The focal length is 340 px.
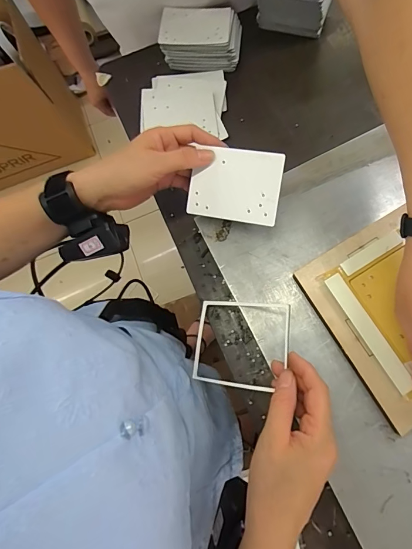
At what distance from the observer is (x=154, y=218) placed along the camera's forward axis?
1596mm

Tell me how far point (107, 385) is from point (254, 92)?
429 mm

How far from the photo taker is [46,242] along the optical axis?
398 millimetres

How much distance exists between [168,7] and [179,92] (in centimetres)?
13.3

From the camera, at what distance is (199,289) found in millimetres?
423

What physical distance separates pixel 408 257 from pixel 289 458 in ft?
0.604

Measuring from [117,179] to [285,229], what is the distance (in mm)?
189

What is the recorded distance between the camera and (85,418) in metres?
0.252

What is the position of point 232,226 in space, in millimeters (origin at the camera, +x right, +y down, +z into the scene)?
(36, -60, 404)

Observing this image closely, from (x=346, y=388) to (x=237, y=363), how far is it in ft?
0.389

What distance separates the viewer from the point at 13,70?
1166 mm

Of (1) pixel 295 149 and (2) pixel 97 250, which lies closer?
(2) pixel 97 250

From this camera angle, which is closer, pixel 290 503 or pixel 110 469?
pixel 110 469

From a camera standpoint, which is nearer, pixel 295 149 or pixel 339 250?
pixel 339 250

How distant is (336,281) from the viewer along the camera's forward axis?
0.340 metres

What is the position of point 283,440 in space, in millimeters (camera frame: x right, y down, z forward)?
(67, 130, 291)

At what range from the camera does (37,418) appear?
23.3 cm

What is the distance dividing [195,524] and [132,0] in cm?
70.2

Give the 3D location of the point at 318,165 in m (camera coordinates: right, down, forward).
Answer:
(0.145, -0.140, 0.403)

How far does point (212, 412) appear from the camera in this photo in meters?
0.450

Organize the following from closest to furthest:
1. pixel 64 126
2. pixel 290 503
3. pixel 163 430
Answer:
pixel 290 503
pixel 163 430
pixel 64 126

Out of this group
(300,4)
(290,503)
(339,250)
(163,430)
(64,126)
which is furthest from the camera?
(64,126)

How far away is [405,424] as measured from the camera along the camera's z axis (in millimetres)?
312
